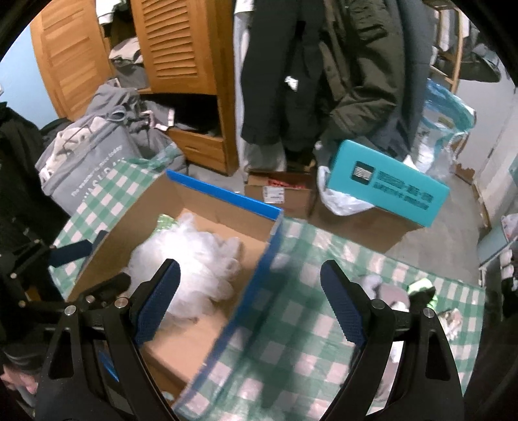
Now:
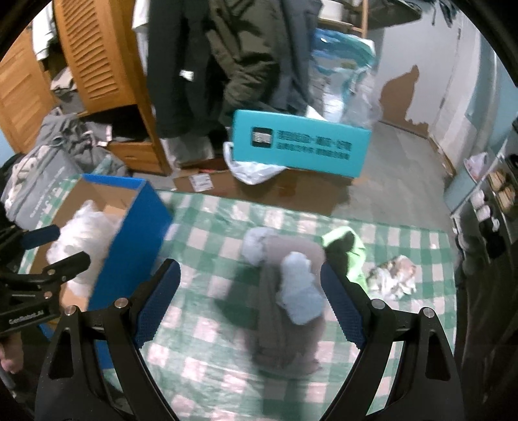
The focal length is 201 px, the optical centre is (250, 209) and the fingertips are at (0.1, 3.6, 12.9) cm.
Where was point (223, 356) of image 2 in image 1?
[314, 388]
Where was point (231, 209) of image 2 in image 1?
[342, 248]
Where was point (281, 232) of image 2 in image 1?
[380, 277]
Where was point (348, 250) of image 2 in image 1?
[428, 302]
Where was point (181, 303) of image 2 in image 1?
[286, 340]
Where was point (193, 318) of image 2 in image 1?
[297, 355]
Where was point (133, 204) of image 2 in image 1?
[273, 237]
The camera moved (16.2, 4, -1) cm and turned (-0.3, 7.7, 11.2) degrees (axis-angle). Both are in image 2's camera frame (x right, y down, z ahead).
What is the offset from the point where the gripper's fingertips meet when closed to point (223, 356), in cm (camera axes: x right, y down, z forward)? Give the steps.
Match in image 1: (314, 388)
Lens distortion: too large to triangulate
Estimated depth ~ 23.0 cm
Right of the camera ~ -4.0 cm
Down from the camera ~ 21.2 cm
Offset = (right, down, depth) - fingertips = (-4.0, 21.2, 23.0) - (0.1, 3.6, 12.9) = (-4.1, 17.6, 10.1) cm
Between the fingers? no
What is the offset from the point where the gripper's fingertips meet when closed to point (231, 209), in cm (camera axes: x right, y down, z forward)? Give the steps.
Match in image 1: (342, 248)
Lens distortion: too large to triangulate
Estimated depth ~ 35.3 cm
Right of the camera = (x - centre x) * depth / focal length = (231 - 250) * 35.3 / 201 = -3.3 cm
Down from the camera = (y - centre y) * depth / focal length = (209 - 209) * 35.3 / 201 = 0.0 cm
Offset = (right, down, depth) - fingertips = (-3.3, 0.0, 35.3) - (0.1, 3.6, 12.9) = (-3.4, -3.6, 22.4) cm
Between the fingers? no
